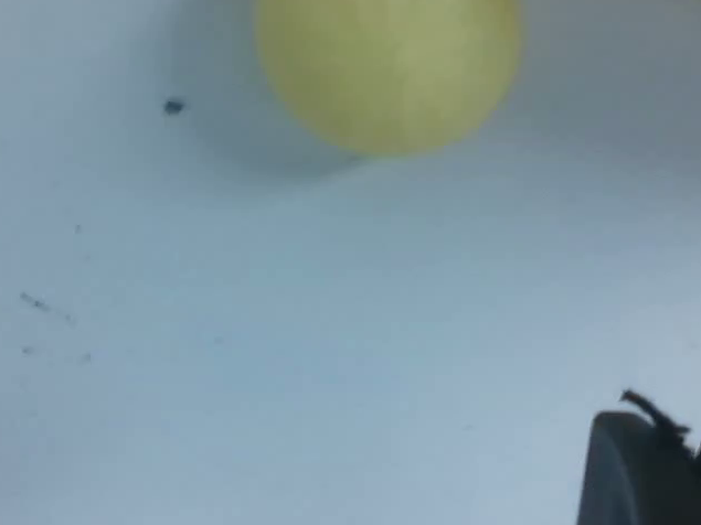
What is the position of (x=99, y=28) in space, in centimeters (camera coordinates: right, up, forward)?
(-5.9, 5.5, 23.1)

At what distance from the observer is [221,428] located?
0.842 feet

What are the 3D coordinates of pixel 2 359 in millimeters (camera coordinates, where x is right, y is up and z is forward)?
(-88, -25, 249)

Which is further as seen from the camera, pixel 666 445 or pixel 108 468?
pixel 108 468

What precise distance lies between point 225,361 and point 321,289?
0.031 m

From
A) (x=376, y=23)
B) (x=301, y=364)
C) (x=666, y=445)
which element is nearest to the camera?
(x=666, y=445)

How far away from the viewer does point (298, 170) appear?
0.241 meters

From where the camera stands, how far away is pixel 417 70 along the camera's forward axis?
206 millimetres

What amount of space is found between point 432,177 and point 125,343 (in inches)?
3.44

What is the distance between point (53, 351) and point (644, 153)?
0.154 metres

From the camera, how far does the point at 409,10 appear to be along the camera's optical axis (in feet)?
0.676

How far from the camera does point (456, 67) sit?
21.4 centimetres

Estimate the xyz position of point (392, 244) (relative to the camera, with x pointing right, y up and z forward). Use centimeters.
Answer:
(1.0, 0.5, 24.7)

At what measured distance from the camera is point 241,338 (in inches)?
9.88

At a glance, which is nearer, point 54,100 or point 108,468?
point 54,100

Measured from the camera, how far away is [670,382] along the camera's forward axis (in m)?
0.260

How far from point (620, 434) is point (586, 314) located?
147mm

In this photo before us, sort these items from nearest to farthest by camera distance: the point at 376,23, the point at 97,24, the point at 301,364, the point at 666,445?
the point at 666,445 < the point at 376,23 < the point at 97,24 < the point at 301,364

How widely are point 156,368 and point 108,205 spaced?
44mm

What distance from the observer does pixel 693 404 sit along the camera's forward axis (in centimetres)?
26.2

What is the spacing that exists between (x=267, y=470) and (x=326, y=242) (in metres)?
0.063

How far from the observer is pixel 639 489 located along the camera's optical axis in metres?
0.099

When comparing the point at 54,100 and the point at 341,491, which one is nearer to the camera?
the point at 54,100
